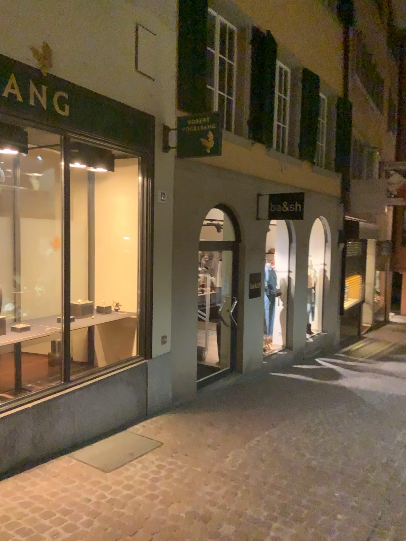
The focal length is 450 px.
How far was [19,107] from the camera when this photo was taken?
3441mm

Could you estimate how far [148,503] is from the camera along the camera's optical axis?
316 cm

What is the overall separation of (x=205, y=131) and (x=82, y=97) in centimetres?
139

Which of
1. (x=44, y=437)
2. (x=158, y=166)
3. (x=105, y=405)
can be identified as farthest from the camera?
(x=158, y=166)

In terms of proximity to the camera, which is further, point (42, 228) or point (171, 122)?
point (171, 122)

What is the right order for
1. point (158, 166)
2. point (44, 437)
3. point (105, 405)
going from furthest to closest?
point (158, 166), point (105, 405), point (44, 437)

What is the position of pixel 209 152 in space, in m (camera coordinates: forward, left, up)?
(4.89, -0.08, 1.23)

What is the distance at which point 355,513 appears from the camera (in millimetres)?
3252

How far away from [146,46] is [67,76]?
1.27m

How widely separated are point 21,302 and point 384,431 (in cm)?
411

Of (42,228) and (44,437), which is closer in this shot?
(44,437)

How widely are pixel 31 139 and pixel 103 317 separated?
1.92 meters

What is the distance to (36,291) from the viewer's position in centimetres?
456

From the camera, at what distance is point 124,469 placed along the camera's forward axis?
3.66 meters

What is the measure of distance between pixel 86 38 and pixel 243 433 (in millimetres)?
4061

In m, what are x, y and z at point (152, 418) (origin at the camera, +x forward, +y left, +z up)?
(4.96, 0.55, -1.70)

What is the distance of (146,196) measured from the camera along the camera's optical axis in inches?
197

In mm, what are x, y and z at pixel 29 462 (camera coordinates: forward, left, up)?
(3623, 1391, -1599)

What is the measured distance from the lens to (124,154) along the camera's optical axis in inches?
183

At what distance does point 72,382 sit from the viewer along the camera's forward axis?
4.14 m

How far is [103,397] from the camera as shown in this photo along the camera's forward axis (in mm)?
4457

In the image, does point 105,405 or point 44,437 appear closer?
point 44,437

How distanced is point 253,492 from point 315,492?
493 mm
